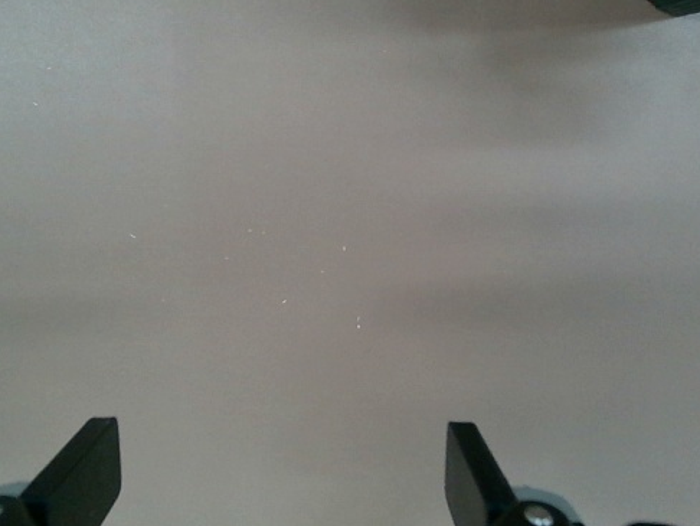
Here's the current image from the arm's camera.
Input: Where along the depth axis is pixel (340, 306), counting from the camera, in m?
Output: Looks like 0.550 metres.
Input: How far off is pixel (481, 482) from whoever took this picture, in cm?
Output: The camera is 12.1 centimetres from pixel (481, 482).
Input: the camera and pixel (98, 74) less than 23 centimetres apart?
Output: nope
